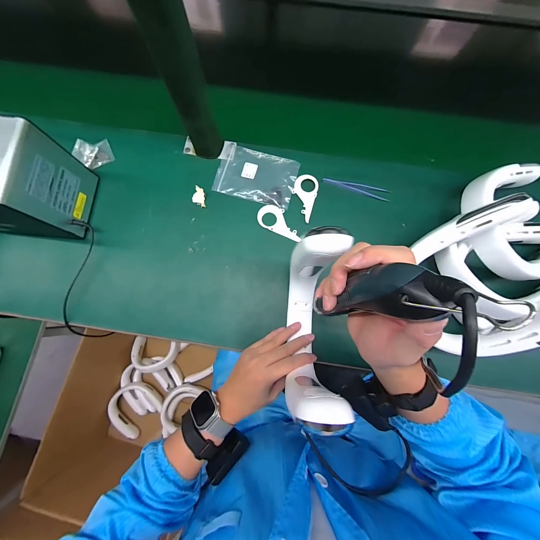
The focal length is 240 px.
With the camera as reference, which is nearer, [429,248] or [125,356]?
[429,248]

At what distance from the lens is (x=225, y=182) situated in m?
0.46

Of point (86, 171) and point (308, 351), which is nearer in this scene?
point (308, 351)

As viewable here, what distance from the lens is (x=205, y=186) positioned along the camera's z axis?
0.46 meters

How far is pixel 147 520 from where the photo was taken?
0.972ft

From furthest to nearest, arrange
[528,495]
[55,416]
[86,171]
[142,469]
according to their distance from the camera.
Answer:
[55,416], [86,171], [142,469], [528,495]

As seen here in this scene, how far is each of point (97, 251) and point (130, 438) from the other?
99.0 cm

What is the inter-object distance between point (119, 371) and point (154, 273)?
0.85 m

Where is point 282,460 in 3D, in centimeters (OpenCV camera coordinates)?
(1.7, 26.4, 33.4)

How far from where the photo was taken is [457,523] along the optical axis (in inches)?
9.84

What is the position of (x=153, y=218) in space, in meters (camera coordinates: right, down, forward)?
(-0.219, -0.097, 0.454)

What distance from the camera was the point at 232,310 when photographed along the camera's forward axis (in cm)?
41.1

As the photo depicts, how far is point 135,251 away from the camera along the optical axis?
17.39 inches

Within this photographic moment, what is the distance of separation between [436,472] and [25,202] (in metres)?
0.65

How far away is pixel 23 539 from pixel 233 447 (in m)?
1.02

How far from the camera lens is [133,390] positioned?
105.3 cm

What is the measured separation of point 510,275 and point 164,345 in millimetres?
1242

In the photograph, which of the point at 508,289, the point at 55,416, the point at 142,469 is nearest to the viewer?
the point at 142,469

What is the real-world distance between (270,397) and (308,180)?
380 mm

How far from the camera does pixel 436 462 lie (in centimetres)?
30.3

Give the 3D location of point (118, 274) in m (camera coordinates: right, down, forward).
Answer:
(-0.273, 0.008, 0.435)

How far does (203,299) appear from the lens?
16.57 inches

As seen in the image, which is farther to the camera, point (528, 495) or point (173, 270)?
point (173, 270)
